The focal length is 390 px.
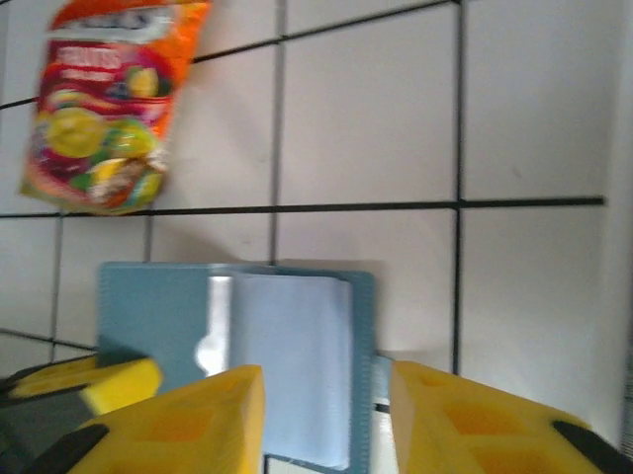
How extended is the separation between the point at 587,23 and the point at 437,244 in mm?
111

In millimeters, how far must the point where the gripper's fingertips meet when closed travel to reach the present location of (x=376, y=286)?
107

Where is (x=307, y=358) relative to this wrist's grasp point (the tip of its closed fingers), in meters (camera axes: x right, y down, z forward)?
(-0.007, 0.028, 0.112)

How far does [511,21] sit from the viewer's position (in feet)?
0.573

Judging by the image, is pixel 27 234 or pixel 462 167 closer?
pixel 462 167

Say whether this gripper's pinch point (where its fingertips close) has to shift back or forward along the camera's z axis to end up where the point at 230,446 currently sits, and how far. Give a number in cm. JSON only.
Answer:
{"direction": "back", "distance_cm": 2.7}

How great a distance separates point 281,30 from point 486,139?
134mm

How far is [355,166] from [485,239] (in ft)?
0.240

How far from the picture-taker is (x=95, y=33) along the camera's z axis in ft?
0.764

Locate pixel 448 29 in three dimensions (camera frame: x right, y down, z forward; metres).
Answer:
(0.064, -0.102, 0.186)

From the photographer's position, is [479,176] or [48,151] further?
[48,151]

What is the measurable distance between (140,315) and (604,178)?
0.741 ft

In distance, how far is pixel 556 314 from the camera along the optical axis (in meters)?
0.162

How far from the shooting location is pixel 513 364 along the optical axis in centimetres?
16.8

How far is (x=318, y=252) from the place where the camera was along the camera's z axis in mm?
210

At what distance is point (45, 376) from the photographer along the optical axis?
20.0 centimetres

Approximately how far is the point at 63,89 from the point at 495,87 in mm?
249

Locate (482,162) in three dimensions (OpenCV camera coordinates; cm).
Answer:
(7.6, -3.6, 17.7)

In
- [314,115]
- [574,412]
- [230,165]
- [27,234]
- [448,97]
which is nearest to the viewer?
[574,412]

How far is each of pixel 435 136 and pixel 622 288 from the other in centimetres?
10.0

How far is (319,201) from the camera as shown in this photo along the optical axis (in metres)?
0.211

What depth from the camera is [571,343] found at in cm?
15.9

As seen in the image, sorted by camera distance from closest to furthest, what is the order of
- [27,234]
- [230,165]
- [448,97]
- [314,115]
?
[448,97] < [314,115] < [230,165] < [27,234]

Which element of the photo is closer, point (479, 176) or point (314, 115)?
point (479, 176)

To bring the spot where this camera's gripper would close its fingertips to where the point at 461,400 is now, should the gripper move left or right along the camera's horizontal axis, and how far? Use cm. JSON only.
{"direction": "right", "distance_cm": 2.4}

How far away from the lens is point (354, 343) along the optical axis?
0.195m

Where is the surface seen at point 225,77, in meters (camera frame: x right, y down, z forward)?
(-0.057, -0.102, 0.243)
